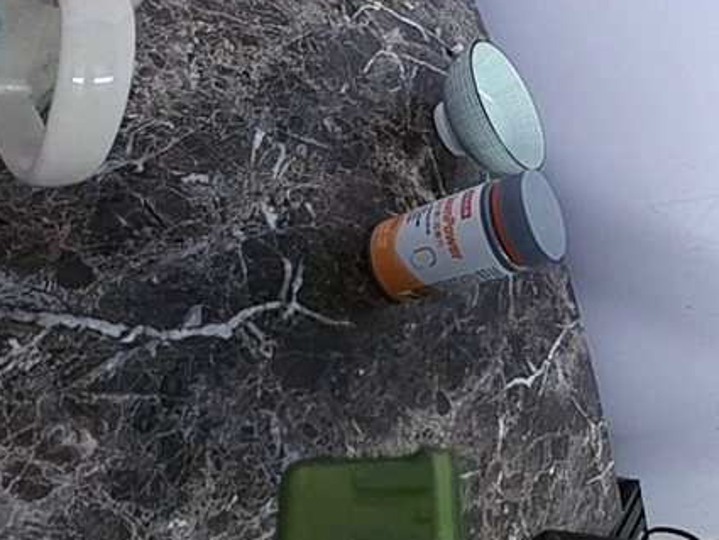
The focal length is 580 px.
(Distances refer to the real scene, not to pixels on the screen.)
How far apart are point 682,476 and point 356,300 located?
0.536m

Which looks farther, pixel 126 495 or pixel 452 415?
pixel 452 415

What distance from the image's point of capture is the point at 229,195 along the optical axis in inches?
11.19

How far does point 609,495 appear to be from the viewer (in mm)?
559

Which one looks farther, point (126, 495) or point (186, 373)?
point (186, 373)

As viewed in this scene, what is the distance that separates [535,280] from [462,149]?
5.98 inches

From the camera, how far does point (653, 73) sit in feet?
1.876

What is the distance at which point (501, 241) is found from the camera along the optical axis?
0.956 feet

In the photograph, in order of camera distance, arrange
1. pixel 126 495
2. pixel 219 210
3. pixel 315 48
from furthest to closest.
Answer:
pixel 315 48 > pixel 219 210 > pixel 126 495

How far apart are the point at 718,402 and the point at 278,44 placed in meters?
0.593

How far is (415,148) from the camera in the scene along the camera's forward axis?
424 mm

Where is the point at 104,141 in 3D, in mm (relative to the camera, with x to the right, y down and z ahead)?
(-57, -30, 121)

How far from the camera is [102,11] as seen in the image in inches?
4.28

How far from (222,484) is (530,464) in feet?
0.959

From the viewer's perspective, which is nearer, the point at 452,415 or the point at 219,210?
the point at 219,210

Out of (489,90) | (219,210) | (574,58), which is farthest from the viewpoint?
(574,58)

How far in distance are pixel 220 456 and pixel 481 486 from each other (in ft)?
0.708

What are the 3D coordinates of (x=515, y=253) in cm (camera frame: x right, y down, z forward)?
(8.0, -0.9, 29.2)

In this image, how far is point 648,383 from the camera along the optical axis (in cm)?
62.3

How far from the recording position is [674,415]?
0.607 meters

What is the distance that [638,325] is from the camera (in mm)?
624

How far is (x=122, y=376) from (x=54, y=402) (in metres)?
0.031

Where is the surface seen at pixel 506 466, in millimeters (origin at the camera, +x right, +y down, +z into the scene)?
(112, 147, 412)
